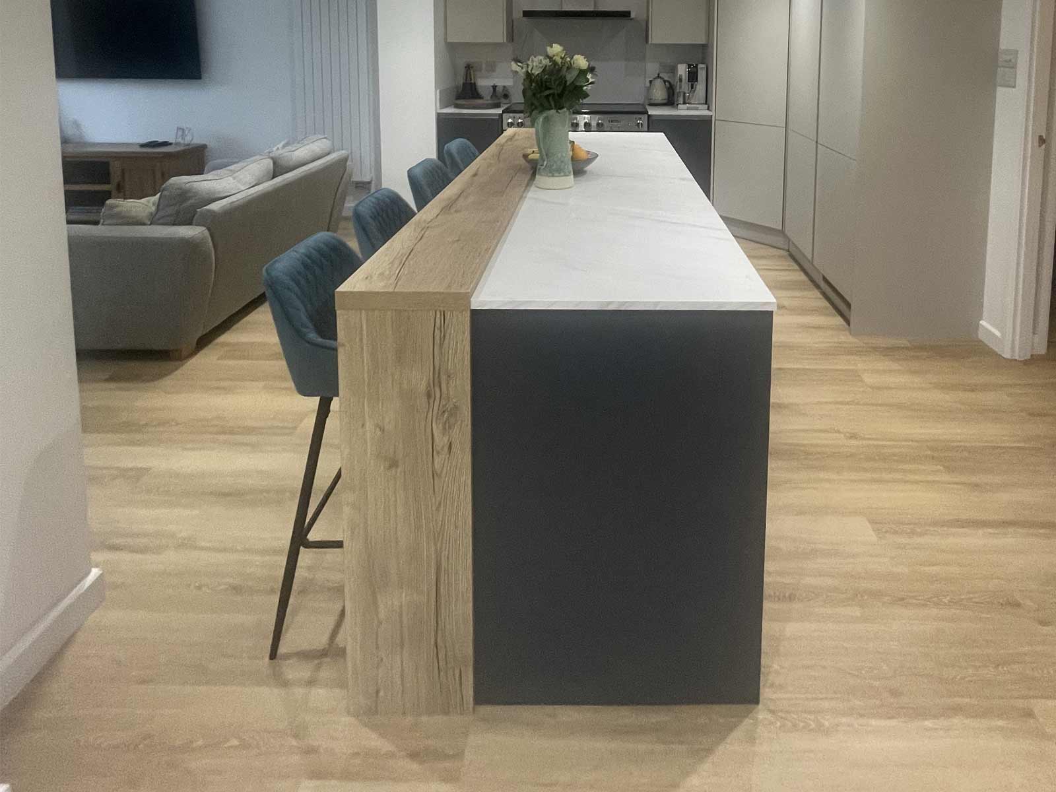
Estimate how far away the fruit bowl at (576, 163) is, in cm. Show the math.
Endpoints: (522, 157), (598, 157)
True size ≈ 27.2 cm
Apparent size = 598 − 522 = 76 px
Focal length ≈ 1220 px
Depth = focal length × true size / apparent size = 1220 × 27.2 / 76 = 436.6 cm
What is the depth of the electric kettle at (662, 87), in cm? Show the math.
Endpoints: (658, 73), (658, 106)
True size ≈ 23.2 cm
Apparent size = 106 − 73 = 33 px
Depth = focal length × true size / apparent size = 1220 × 23.2 / 33 = 857.7 cm
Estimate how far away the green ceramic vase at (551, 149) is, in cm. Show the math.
Endpoints: (553, 109), (553, 189)
True size ≈ 25.9 cm
Apparent size = 189 − 109 = 80 px
Depth = focal length × true size / apparent size = 1220 × 25.9 / 80 = 395.0 cm
